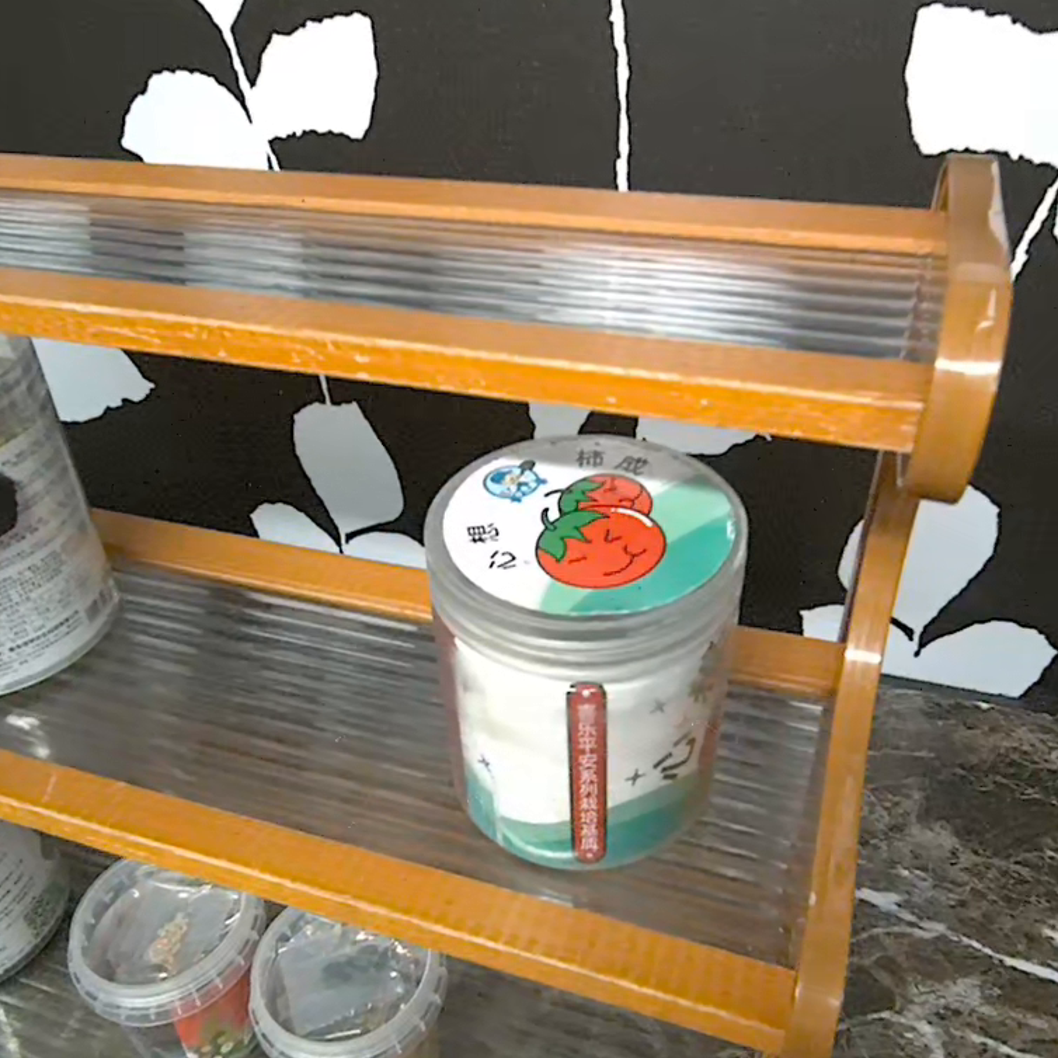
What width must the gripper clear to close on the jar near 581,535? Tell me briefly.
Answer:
The real width of the jar near 581,535 is roughly 7.3 cm.
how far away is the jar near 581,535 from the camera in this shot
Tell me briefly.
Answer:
From the viewpoint of this photo, the jar near 581,535 is 23.9 cm away.
